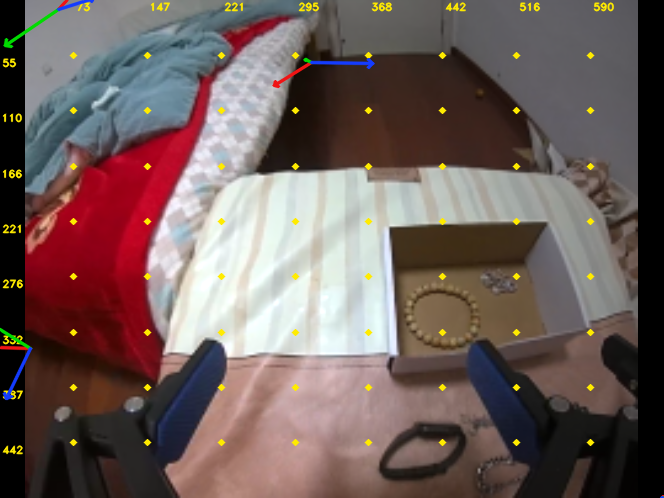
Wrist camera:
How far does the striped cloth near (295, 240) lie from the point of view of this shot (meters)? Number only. 0.360
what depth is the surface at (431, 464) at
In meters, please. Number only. 0.198
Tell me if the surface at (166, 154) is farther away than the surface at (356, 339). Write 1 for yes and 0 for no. 1
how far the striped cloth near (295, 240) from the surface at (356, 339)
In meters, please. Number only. 0.143
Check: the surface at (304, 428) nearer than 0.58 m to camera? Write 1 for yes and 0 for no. 1
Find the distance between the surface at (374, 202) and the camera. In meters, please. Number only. 0.379
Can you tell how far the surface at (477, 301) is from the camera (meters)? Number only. 0.284
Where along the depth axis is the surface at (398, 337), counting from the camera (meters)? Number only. 0.275
